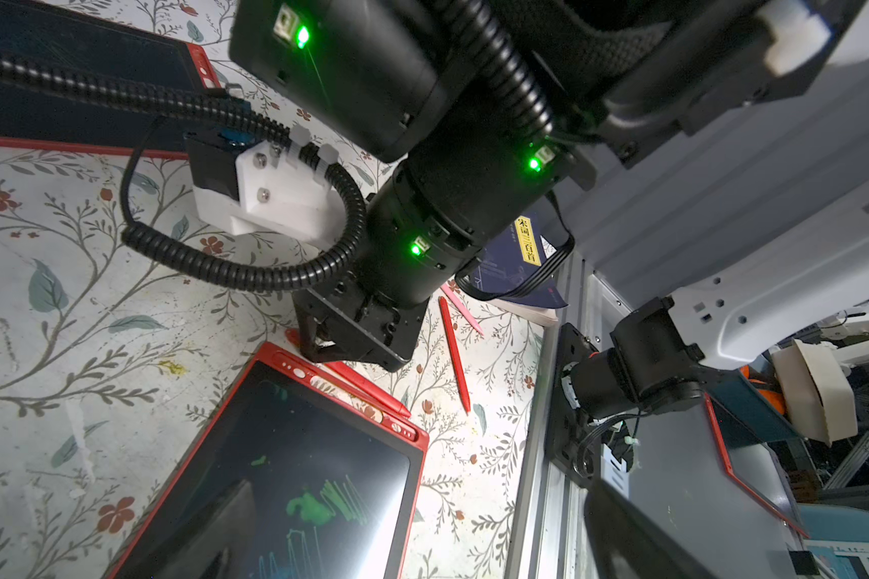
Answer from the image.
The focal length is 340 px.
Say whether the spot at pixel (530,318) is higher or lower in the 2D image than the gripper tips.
higher

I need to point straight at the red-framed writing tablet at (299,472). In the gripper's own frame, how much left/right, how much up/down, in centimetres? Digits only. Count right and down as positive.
(-7.2, 9.4)

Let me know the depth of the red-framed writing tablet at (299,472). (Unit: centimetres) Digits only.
21.0

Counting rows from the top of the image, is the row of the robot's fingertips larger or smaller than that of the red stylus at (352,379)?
larger

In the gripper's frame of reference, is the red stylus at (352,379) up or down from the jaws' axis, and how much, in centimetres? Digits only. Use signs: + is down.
7.8

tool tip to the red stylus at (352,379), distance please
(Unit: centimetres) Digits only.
17.1

